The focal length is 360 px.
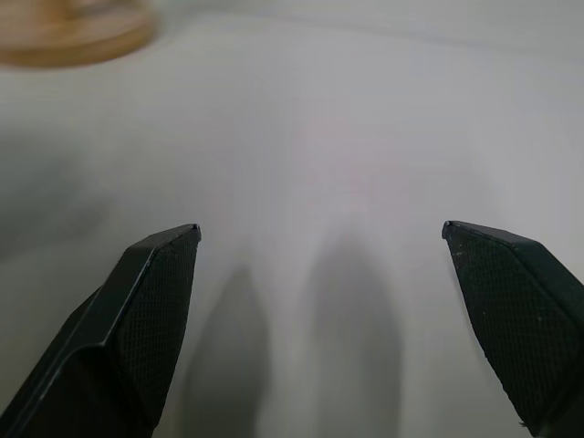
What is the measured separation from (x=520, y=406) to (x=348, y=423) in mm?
40

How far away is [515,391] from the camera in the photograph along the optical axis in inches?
2.76

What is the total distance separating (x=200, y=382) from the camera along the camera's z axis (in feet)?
0.309

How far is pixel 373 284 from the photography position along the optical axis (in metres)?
0.118

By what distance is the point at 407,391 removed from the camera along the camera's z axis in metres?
0.095

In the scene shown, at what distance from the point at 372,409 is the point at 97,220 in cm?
11.1

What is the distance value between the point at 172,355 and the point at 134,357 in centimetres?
1.5

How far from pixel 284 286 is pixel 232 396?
3.6cm

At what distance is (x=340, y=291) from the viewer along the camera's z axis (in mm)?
116

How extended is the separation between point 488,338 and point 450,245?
0.027m

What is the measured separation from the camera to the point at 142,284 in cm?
6.6

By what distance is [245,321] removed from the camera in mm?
107

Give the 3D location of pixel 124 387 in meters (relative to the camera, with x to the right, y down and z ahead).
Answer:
(-0.028, 0.029, 0.060)

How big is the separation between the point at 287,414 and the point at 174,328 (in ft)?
0.125

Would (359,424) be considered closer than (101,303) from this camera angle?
No

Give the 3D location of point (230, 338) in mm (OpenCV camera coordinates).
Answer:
(-16, 34, 104)

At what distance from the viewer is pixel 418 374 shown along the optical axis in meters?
0.098

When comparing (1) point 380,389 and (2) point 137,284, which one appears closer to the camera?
(2) point 137,284

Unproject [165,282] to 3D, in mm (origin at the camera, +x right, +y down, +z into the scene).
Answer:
(-26, 13, 76)

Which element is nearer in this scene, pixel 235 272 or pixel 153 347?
pixel 153 347

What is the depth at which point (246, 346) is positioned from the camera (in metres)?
0.102
